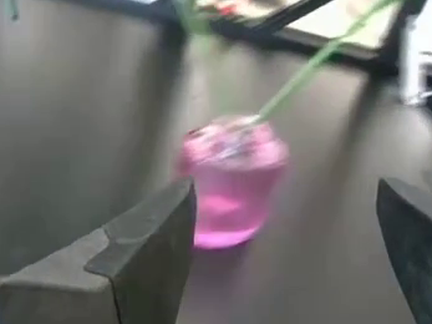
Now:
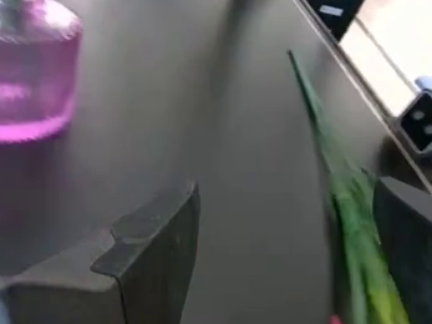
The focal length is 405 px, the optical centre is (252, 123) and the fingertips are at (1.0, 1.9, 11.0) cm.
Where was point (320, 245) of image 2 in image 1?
out of view
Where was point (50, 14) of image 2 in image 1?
[269, 146]
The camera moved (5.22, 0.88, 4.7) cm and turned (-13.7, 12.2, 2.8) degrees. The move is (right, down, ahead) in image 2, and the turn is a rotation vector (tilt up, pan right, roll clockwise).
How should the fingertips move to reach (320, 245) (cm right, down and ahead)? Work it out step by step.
In image 1: out of view, so can't triangulate
Estimated depth ~ 24.3 cm
Right of the camera = (x - centre x) * depth / focal length = (320 - 252) * 24.3 / 405 = 4.1 cm
Down from the camera = (y - centre y) * depth / focal length = (245 - 123) * 24.3 / 405 = 7.3 cm
Offset = (right, down, depth) - fingertips = (4.1, 7.3, 24.3) - (1.0, 1.9, 11.0) = (3.1, 5.4, 13.3) cm
Between the fingers? no
